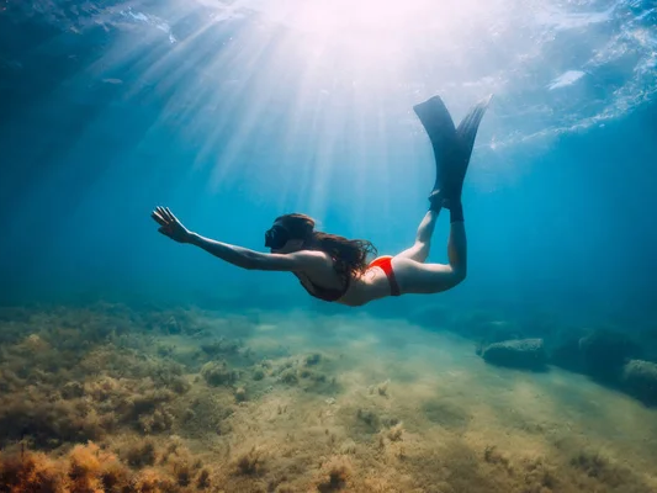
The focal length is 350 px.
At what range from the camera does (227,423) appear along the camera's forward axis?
692 cm

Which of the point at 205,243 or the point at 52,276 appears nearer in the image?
the point at 205,243

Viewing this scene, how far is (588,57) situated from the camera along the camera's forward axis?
62.2 ft

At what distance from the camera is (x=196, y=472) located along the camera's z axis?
5.13m

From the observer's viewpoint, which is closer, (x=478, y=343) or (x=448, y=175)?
(x=448, y=175)

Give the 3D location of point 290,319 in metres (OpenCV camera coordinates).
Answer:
(-2.51, 4.78, 22.88)

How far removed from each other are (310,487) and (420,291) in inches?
126

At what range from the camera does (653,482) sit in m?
6.60

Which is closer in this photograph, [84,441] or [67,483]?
[67,483]

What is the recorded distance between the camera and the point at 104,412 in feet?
21.5

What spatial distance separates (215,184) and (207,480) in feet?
176

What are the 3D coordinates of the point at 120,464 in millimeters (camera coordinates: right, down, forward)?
(-2978, 3108, 4936)

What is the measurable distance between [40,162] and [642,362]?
139ft

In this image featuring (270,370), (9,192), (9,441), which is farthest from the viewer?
(9,192)

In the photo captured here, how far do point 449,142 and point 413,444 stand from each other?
526 cm

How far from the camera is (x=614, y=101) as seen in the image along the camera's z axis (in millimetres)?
23954

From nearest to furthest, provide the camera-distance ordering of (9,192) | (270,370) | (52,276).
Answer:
1. (270,370)
2. (9,192)
3. (52,276)

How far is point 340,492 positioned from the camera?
4.93 m

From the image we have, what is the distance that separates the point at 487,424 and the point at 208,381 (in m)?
6.58

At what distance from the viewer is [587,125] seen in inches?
1119

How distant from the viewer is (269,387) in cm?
919

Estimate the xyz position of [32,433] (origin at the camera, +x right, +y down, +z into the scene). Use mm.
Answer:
(-4909, 3099, 5683)

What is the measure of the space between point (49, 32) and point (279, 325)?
18.0 meters
